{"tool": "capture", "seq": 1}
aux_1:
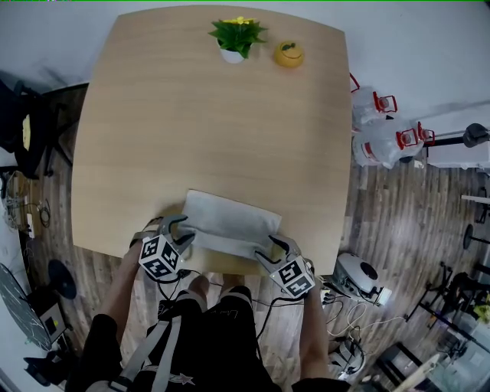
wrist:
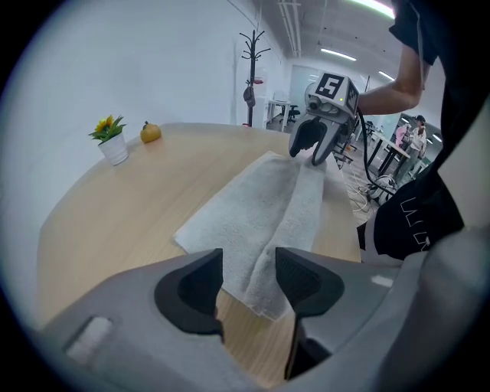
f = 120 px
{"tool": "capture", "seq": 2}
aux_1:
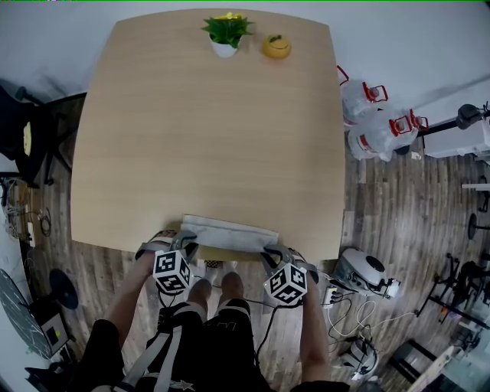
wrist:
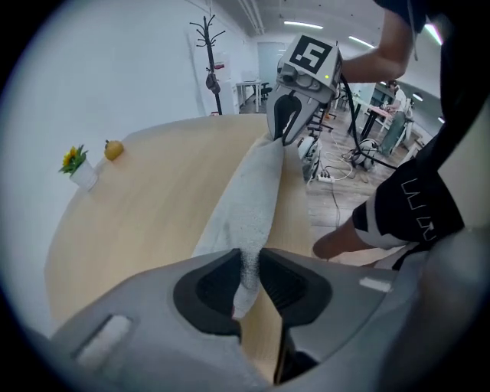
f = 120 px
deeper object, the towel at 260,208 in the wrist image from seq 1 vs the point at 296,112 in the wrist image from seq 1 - The point at 296,112 in the wrist image from seq 1.
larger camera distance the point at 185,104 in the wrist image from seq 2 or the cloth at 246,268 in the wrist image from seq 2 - The point at 185,104 in the wrist image from seq 2.
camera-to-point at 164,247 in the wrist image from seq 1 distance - 13 cm.
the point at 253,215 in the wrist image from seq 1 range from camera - 17 cm.
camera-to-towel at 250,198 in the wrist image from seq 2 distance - 13 cm.
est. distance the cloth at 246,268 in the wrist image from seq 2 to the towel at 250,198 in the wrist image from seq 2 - 7 cm.
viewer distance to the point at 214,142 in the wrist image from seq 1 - 36 cm.
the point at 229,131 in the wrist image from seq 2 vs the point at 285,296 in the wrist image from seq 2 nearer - The point at 285,296 in the wrist image from seq 2.
